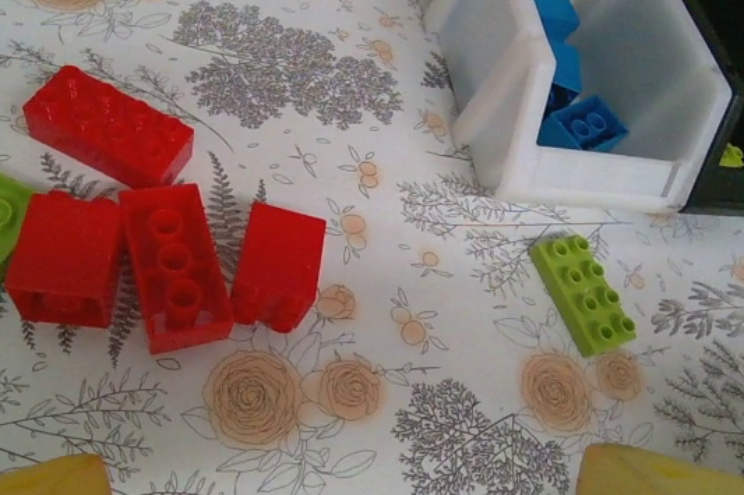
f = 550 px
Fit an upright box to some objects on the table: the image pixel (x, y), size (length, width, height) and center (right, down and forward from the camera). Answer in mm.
red toy brick: [63, 268], [39, 34, 32], [-112, 7, 197] mm
red toy brick: [279, 265], [44, 31, 32], [-41, 12, 225] mm
red toy brick: [76, 113], [65, 32, 23], [-113, -48, 235] mm

